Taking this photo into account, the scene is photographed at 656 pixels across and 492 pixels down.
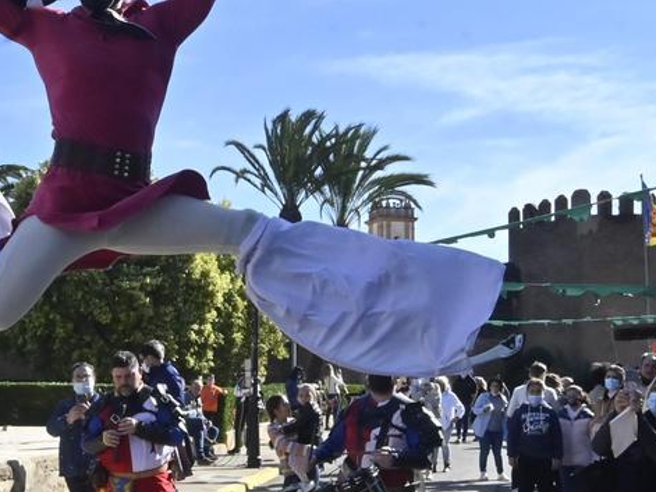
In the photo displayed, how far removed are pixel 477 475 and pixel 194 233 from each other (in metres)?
18.3

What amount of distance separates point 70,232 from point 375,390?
4.01 metres

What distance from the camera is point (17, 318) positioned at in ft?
16.5

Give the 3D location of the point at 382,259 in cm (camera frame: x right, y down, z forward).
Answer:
(16, 4, 427)

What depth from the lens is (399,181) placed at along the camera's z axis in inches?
443

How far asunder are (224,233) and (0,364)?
119 feet

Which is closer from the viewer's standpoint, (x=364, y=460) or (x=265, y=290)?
(x=265, y=290)

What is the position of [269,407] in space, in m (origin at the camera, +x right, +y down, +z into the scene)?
(-0.52, 1.42, 12.76)

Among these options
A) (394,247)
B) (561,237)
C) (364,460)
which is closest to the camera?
(394,247)

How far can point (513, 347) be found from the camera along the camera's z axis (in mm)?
4210

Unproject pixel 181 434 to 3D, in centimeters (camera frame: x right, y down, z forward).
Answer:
(-93, 119, 920)

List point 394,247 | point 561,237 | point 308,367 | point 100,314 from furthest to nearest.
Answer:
point 561,237 → point 308,367 → point 100,314 → point 394,247

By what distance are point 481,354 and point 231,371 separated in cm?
3385

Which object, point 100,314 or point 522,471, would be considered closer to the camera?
point 522,471

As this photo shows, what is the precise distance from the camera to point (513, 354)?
4306mm

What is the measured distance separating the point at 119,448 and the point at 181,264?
26.4 m

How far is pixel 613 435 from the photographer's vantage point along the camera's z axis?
7799 millimetres

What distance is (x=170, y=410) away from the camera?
9227mm

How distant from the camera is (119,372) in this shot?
9285mm

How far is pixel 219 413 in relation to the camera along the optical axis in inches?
1036

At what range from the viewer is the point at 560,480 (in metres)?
15.5

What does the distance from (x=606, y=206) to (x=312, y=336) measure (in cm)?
564

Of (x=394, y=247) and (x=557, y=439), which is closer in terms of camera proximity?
(x=394, y=247)
